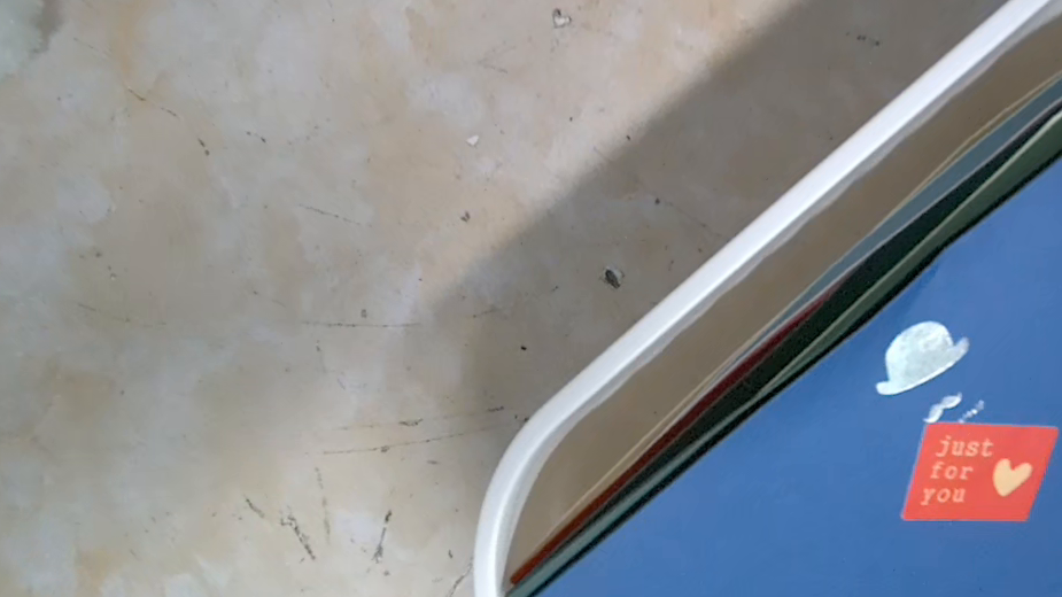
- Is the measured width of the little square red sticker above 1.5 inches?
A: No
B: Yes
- A: No
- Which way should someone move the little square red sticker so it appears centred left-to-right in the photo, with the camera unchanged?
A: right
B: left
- B: left
